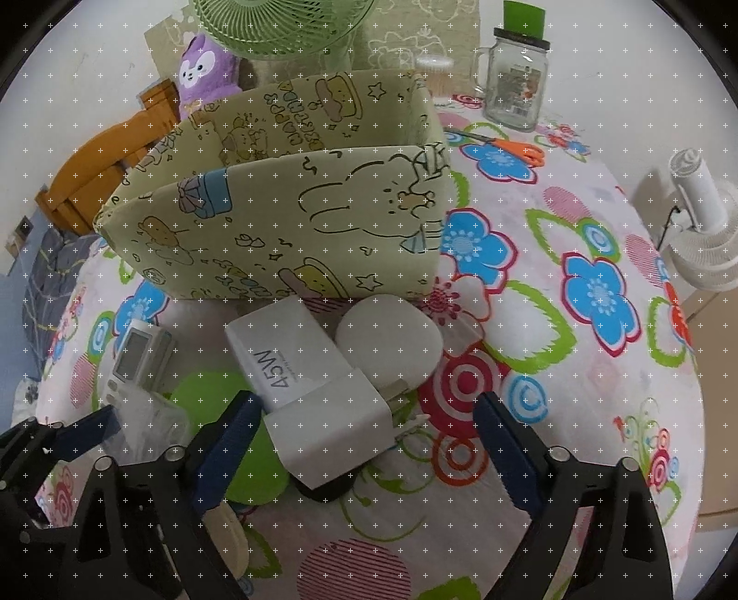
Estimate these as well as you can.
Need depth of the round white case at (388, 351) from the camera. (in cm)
Estimated at 14.0 centimeters.
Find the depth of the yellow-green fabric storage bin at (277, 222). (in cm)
It's roughly 11.4 centimeters from the lens.
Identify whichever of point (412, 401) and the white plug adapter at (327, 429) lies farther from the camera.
I think point (412, 401).
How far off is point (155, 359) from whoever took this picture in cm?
Somewhere near 15.4 centimeters.
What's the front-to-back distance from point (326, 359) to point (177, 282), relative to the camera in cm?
Around 3.0 centimeters, I think.
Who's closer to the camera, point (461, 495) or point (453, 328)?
Point (461, 495).
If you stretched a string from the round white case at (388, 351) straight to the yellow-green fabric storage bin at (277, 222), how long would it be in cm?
It's about 8.0 centimeters.
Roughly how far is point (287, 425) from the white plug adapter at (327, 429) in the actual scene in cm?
Looks like 1.6 centimeters.
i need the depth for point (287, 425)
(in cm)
It's 9.9 centimeters away.
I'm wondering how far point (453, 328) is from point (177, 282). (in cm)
17.8 centimeters
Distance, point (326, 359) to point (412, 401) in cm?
Around 4.9 centimeters.
